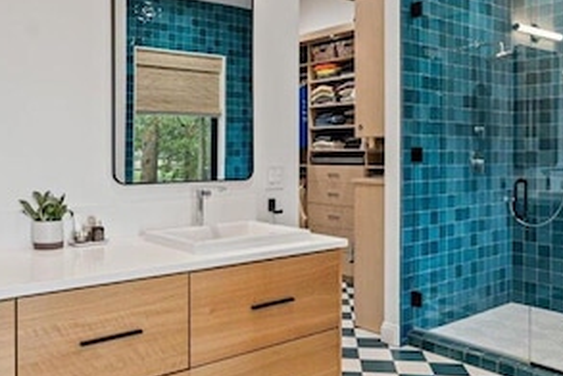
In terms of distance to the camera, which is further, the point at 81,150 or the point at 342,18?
the point at 342,18

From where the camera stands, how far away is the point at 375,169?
4329 millimetres

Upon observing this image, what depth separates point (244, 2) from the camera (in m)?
2.57

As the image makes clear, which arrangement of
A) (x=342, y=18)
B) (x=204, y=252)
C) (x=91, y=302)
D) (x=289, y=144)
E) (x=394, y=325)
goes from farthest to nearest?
(x=342, y=18) > (x=394, y=325) > (x=289, y=144) > (x=204, y=252) > (x=91, y=302)

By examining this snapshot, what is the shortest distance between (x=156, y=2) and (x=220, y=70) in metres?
0.42

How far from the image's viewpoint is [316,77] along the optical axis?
5.74 meters

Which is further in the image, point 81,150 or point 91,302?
point 81,150

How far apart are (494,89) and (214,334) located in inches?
107

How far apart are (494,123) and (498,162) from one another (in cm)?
26

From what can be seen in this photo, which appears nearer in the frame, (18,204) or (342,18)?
(18,204)

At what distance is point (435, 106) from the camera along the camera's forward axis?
344 centimetres

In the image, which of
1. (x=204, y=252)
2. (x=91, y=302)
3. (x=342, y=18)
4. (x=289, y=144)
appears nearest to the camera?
(x=91, y=302)

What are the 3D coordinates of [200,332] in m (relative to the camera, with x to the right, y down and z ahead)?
(-0.27, 0.47, 1.83)

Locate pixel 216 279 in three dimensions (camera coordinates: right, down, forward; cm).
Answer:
(-22, 30, 186)

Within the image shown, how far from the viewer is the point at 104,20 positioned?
214cm

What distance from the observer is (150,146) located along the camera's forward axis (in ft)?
7.61

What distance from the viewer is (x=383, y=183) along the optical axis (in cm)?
346

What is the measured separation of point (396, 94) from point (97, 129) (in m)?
1.83

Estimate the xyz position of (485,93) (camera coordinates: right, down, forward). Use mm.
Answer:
(1343, -641, 3691)

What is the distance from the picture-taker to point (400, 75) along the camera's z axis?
325 centimetres

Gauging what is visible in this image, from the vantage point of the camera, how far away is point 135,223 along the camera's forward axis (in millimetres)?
2282

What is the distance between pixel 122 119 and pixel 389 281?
1.95 meters

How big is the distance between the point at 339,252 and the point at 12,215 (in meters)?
1.25
